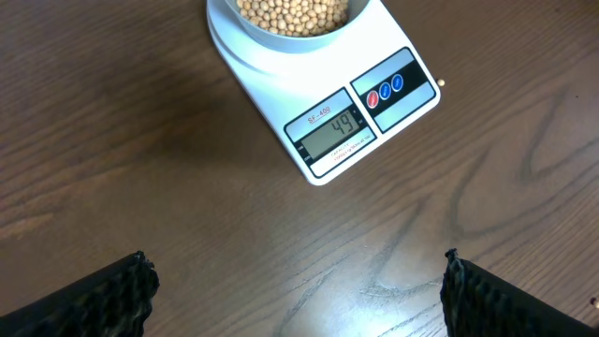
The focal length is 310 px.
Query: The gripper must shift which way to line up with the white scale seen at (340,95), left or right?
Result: Right.
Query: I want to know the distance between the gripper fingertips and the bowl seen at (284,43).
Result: 174 mm.
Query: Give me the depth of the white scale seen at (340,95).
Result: 270 mm.
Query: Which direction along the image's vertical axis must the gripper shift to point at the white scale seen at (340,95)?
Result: Up.
